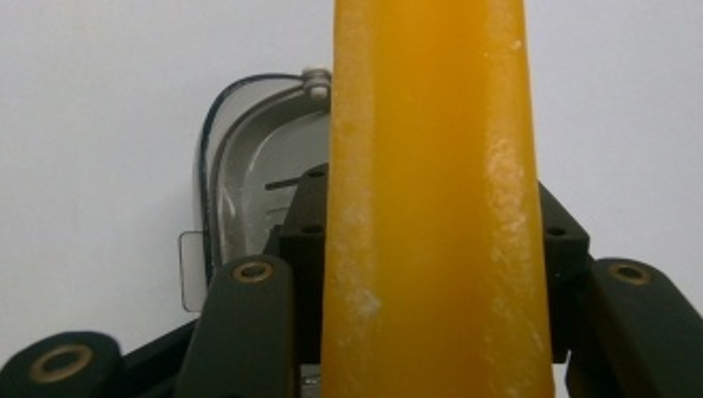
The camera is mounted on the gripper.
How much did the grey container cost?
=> The photo can't show its price.
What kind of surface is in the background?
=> It is a plain, smooth, whitish surface.
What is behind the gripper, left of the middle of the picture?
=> It is a grey container with rounded corners and a clear lid or rim.
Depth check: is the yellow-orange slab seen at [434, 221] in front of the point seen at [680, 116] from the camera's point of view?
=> yep
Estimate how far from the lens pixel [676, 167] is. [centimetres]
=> 21.2 cm
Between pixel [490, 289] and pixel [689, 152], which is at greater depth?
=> pixel [689, 152]
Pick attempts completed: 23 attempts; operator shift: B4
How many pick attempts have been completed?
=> 23 attempts
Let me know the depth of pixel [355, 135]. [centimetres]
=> 7.7 cm
